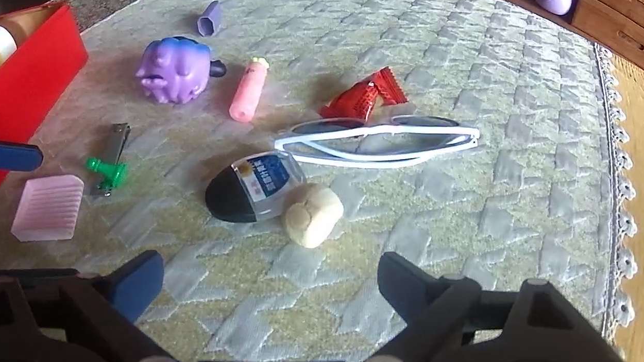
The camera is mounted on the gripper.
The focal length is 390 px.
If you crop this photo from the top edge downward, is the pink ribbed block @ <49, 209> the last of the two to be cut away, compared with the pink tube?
Yes
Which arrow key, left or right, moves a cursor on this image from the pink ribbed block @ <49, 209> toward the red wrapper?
Right
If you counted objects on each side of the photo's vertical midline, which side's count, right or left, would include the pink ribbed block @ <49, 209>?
Left
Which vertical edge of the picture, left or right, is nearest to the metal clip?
Left
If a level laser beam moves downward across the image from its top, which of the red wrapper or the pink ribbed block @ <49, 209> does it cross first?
The red wrapper
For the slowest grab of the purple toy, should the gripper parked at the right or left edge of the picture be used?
Right
